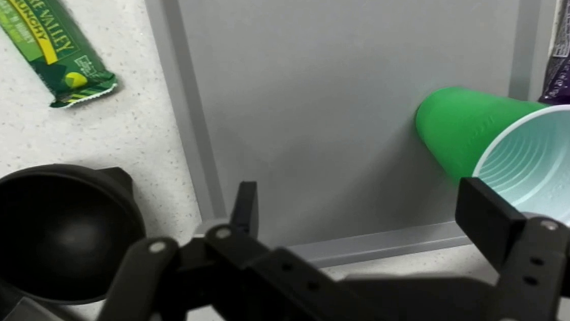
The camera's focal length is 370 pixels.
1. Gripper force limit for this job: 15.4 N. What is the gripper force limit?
The gripper force limit is 15.4 N.
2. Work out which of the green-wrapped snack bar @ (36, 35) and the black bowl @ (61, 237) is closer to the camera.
the green-wrapped snack bar
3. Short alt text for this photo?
Robot gripper above a tabletop with everyday items
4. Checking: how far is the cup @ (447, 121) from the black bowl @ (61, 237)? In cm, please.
33.8 centimetres
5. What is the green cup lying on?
The green cup is lying on its side on a grey tray.
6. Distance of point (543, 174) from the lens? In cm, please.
26.4 centimetres
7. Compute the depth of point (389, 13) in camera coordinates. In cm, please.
28.8 centimetres
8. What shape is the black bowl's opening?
The black bowl's opening is round.
